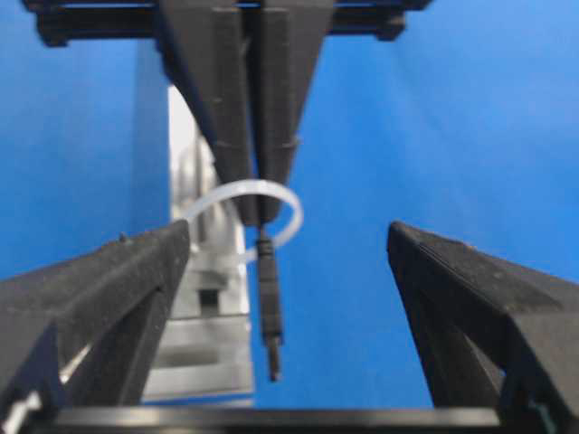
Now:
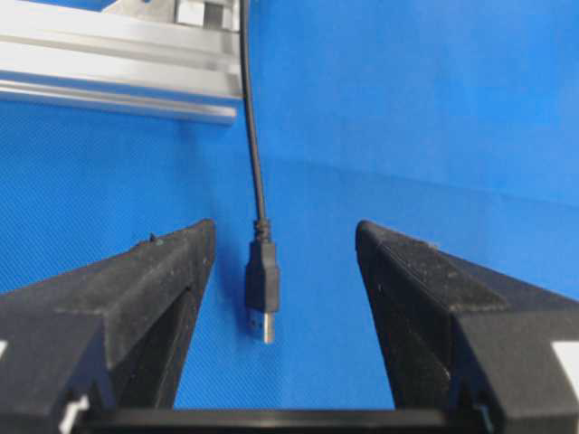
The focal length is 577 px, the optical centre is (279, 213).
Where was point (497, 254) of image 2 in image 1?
out of view
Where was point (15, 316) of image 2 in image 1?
on the gripper
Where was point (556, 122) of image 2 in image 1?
out of view
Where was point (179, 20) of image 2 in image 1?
[174, 315]
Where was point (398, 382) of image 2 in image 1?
on the gripper
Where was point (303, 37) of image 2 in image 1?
[319, 288]
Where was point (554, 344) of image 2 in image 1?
out of view
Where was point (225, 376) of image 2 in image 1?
out of view
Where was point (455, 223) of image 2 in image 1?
out of view
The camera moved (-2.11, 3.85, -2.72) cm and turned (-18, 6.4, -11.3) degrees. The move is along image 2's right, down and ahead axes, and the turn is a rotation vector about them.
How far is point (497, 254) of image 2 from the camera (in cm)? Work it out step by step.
Same point in image 1: out of view, so can't triangulate
Depth by eye ≈ 27.2 cm
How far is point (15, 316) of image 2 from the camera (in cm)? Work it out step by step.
Same point in image 1: it moves with the camera, so can't triangulate
Depth by eye ≈ 8.0 cm
